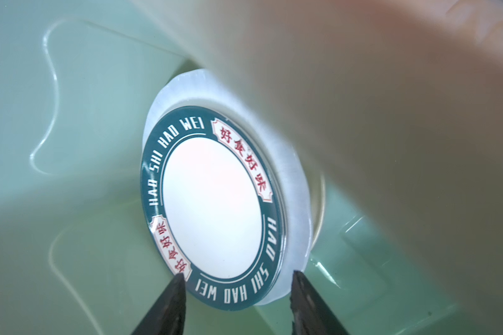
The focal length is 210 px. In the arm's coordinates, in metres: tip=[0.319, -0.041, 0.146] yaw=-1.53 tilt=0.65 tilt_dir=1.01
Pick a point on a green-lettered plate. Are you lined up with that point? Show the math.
Green-lettered plate: at (213, 205)
Where the gripper would land if lowered vertically: (285, 232)
Gap right in the image ≈ -0.069 m
Gap up in the image ≈ 0.007 m
Image right, in the arm's axes = (cos(yaw), sin(yaw)) = (cos(-1.53), sin(-1.53)) = (0.041, -0.999)
Image up, in the arm's axes = (-sin(yaw), cos(yaw)) = (0.999, 0.041)
Move = gap right × image right + gap up × image up = -0.069 × (0.041, -0.999) + 0.007 × (0.999, 0.041) = (0.004, 0.069) m
Target = tip + move = (0.319, -0.041) + (0.004, 0.069) = (0.323, 0.028) m
Length of the move = √(0.004² + 0.069²) = 0.069 m
Lined up (within 0.02 m)? 0.069 ≥ 0.02, so no
